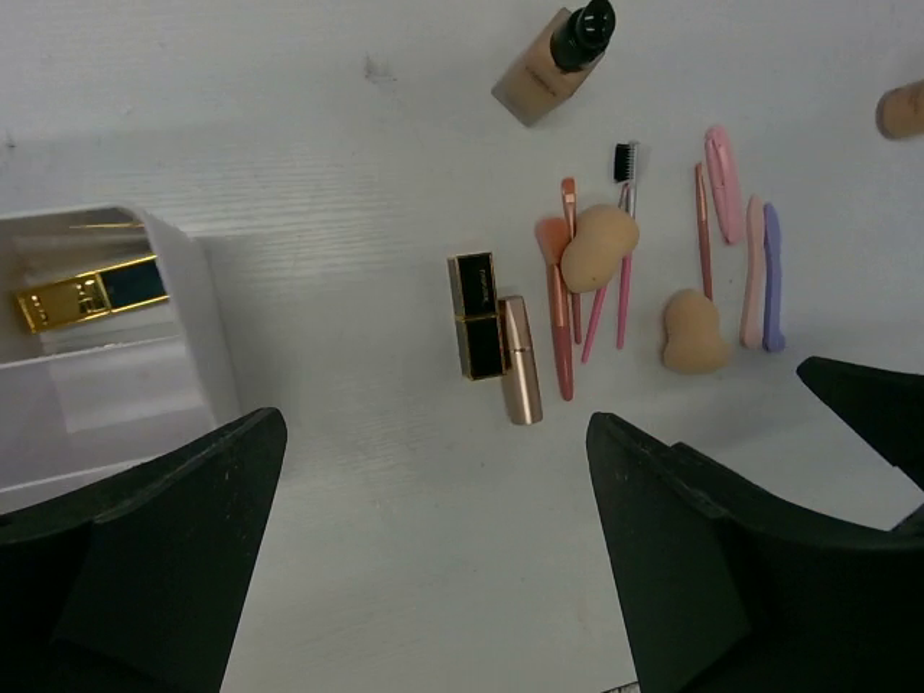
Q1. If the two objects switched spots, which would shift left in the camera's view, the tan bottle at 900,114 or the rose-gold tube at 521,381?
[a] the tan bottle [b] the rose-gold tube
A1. [a] the tan bottle

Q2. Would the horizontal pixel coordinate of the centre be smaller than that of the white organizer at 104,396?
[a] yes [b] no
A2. [b] no

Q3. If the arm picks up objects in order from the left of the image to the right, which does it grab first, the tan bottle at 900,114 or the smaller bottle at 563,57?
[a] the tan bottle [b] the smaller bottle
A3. [b] the smaller bottle

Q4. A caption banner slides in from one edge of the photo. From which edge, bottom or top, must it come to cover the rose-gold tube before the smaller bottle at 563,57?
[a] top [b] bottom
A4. [b] bottom

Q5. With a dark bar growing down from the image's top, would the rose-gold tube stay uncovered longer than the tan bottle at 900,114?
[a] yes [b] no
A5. [a] yes

